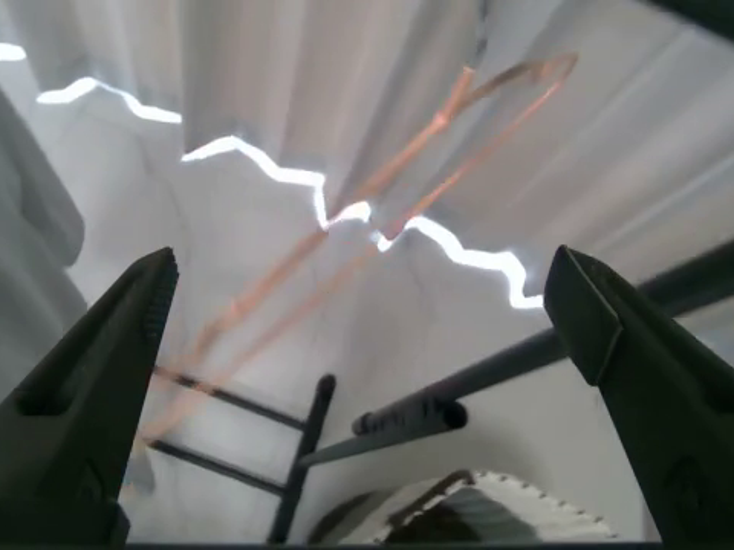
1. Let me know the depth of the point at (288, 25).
About 0.906 metres from the camera.
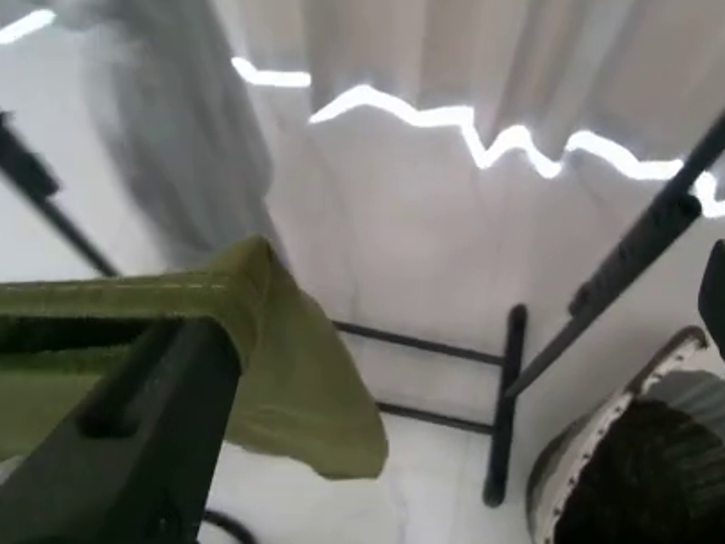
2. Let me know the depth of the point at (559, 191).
About 1.370 metres from the camera.
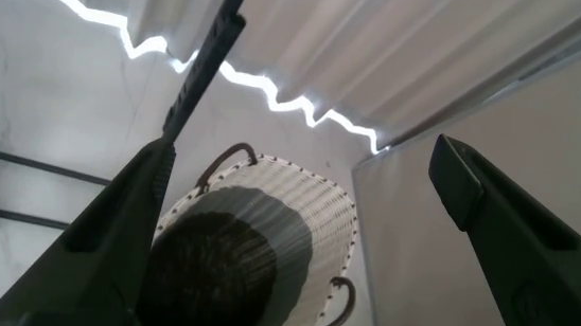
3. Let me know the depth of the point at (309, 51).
About 1.261 metres from the camera.
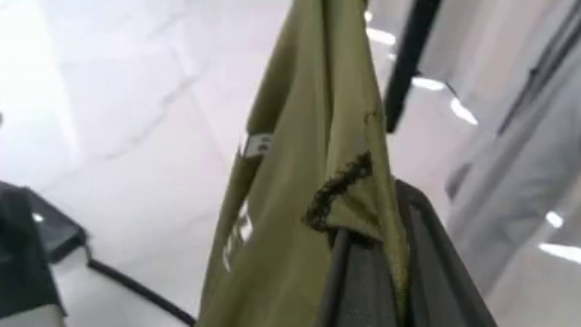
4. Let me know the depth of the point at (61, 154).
About 1.373 metres from the camera.
